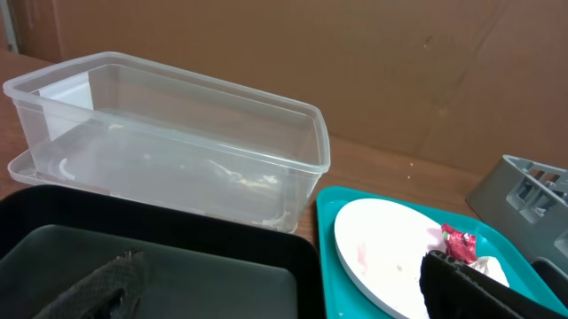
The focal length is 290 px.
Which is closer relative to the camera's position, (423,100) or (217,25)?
(217,25)

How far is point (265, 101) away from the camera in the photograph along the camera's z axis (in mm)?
420

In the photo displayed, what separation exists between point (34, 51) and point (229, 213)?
21.90 inches

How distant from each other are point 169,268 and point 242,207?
0.302 ft

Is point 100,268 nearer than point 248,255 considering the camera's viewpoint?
Yes

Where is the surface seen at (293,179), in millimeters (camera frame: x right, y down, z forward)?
(8, 19, 286)

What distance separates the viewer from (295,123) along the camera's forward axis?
438mm

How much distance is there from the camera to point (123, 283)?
3.25 inches

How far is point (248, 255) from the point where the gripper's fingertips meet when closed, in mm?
205

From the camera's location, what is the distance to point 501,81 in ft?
1.827

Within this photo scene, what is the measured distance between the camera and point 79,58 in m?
0.341

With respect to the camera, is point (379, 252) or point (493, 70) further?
point (493, 70)

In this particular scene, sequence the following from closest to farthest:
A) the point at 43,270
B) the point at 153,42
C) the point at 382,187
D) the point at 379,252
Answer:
the point at 43,270 < the point at 379,252 < the point at 382,187 < the point at 153,42

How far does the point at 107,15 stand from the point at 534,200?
30.15 inches

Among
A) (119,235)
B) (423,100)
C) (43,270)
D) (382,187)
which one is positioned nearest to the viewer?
(43,270)

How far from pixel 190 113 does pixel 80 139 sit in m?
0.178

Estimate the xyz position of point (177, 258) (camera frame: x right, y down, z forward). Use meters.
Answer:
(-0.102, 0.093, 0.272)

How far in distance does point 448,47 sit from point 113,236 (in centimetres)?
60.0

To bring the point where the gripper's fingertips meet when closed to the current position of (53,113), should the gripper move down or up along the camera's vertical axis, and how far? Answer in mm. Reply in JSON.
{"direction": "up", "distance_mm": 76}

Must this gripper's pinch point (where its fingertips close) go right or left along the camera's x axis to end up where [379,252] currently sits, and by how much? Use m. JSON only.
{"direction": "right", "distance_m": 0.114}

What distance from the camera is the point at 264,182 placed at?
11.52 inches

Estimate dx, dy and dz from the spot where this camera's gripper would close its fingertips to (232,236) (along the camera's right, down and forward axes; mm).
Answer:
(-50, 39, 182)

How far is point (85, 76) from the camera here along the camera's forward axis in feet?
1.155

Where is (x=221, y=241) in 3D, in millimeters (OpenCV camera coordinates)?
(-62, 79, 279)

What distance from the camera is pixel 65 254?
245mm

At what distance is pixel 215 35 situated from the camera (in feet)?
1.728

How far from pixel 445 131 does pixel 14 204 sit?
687 millimetres
